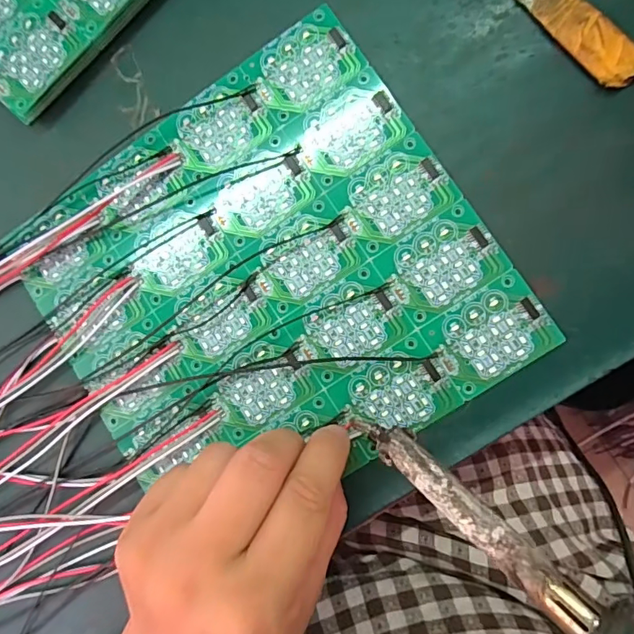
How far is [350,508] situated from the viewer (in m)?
0.211

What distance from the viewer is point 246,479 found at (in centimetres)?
16.6

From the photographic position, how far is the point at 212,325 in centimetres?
22.5

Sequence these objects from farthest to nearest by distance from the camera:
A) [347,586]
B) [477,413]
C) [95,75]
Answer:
[347,586], [95,75], [477,413]

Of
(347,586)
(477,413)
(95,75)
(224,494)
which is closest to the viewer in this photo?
(224,494)

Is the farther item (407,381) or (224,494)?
(407,381)

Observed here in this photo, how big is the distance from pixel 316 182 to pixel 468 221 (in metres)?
0.072

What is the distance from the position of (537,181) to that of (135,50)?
20.3 centimetres

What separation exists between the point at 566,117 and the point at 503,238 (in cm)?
6.0

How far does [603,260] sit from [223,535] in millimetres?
189

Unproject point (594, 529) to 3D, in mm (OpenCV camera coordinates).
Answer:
(184, 141, 323)

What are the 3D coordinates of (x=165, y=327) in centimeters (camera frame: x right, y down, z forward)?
(-7.3, 0.5, 22.6)

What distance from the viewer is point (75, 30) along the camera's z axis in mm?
222

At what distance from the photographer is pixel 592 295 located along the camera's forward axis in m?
0.207

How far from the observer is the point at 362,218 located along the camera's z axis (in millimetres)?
218

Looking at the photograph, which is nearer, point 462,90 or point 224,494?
point 224,494

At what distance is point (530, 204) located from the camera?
21.2 cm

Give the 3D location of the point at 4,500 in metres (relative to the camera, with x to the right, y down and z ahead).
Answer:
(-0.156, 0.092, 0.235)

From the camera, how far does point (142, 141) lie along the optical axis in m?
0.231

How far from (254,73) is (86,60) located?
8.4cm

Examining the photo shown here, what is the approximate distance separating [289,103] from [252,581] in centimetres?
19.9

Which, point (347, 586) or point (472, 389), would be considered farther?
point (347, 586)

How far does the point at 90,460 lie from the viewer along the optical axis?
23.2 cm
